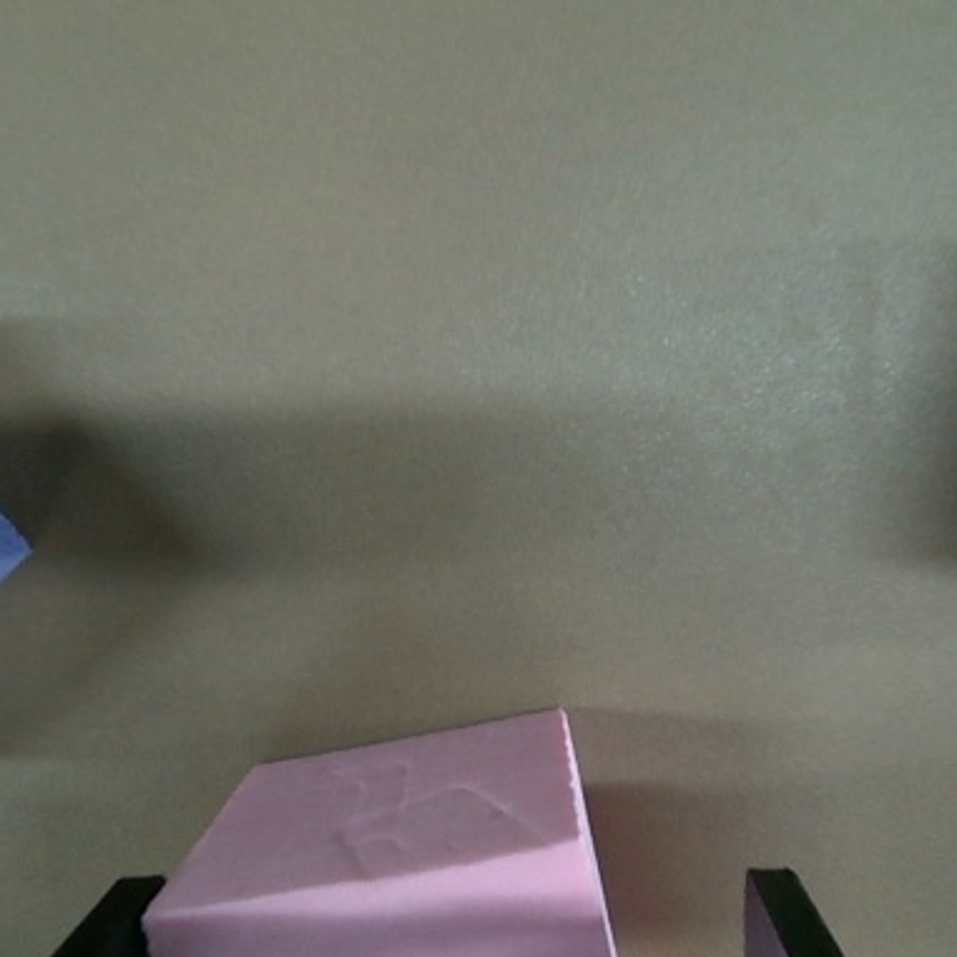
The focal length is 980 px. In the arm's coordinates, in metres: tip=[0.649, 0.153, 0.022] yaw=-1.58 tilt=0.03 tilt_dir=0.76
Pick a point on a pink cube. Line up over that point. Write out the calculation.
Pink cube: pixel (395, 945)
Where the gripper would land: (459, 890)
Offset right in the image ≈ -0.005 m
Offset up in the image ≈ 0.009 m (measured in the arm's xy plane; from this camera angle, the point appears below the landing spot)
Image right, in the arm's axes = (cos(yaw), sin(yaw)) = (cos(-1.58), sin(-1.58)) = (-0.009, -1.000)
Image up, in the arm's axes = (-sin(yaw), cos(yaw)) = (1.000, -0.009)
Move = offset right × image right + offset up × image up = -0.005 × (-0.009, -1.000) + 0.009 × (1.000, -0.009) = (0.009, 0.005) m
Target = tip + move = (0.649, 0.153) + (0.009, 0.005) = (0.658, 0.158) m
Length of the move = √(0.009² + 0.005²) = 0.010 m
Lined up to begin with (within 0.02 m)? 0.010 < 0.02, so yes
